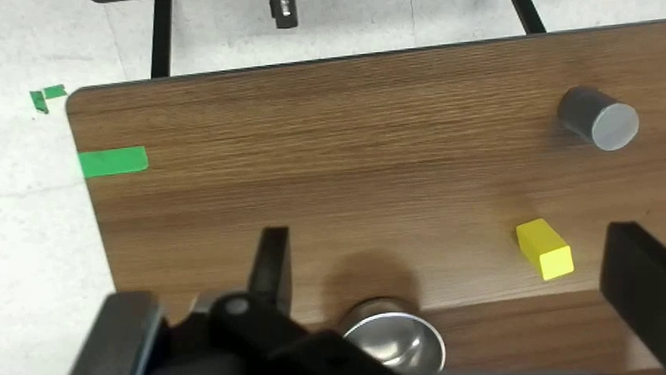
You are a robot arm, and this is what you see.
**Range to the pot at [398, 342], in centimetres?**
Approximately 63.6 centimetres.

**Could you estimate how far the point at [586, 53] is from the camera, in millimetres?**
Approximately 540 millimetres.

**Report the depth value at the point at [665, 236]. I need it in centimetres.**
Approximately 62.8 centimetres.

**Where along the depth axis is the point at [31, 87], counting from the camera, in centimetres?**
Approximately 119.6 centimetres.

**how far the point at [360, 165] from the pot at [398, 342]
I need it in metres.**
Approximately 0.212 metres.

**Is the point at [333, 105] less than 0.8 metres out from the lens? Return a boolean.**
True

